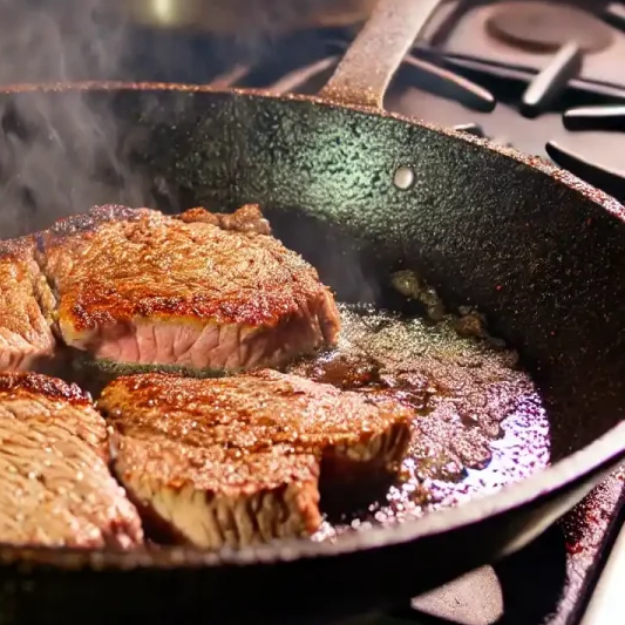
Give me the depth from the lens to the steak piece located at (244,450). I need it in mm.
463
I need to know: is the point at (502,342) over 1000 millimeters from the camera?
nope
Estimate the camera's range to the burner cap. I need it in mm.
829
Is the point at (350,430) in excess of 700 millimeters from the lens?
nope
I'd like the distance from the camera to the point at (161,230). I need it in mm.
586
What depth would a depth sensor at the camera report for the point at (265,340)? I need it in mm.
535
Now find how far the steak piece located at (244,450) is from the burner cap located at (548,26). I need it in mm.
450
